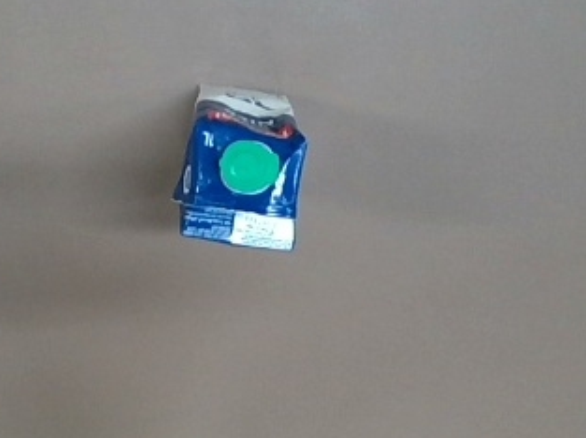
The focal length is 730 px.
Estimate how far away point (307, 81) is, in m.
0.621
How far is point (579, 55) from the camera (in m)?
0.621
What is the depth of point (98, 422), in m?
0.694
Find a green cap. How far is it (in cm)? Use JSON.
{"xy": [251, 165], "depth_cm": 43.3}
